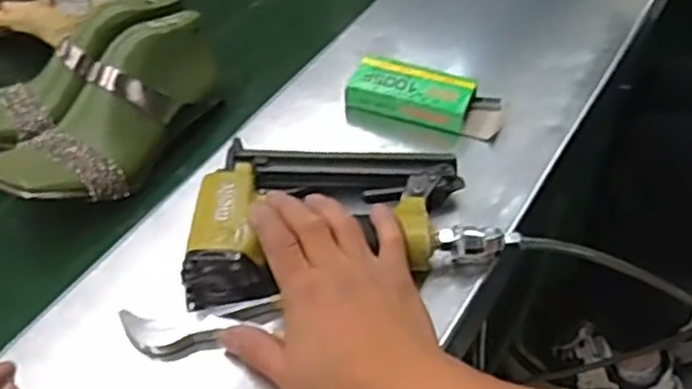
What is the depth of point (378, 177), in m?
0.53
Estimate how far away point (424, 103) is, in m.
0.63
